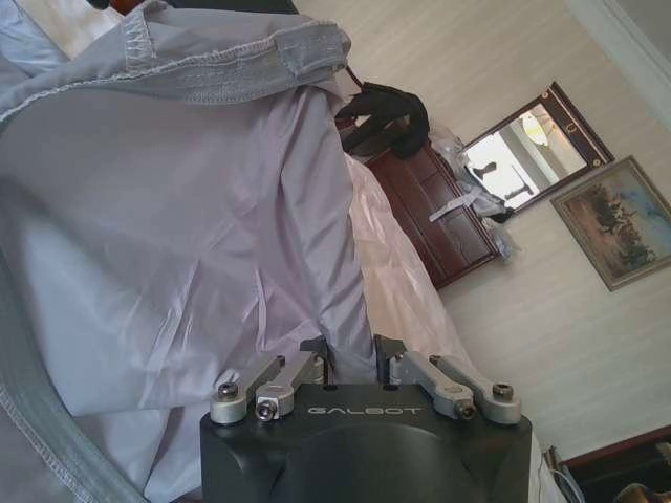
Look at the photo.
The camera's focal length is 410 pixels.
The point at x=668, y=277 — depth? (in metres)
2.91

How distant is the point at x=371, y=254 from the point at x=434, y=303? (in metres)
0.48

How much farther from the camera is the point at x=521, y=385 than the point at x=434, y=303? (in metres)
1.76

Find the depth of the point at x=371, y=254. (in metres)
1.16

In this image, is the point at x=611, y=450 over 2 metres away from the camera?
Yes.

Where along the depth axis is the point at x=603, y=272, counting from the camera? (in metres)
3.07

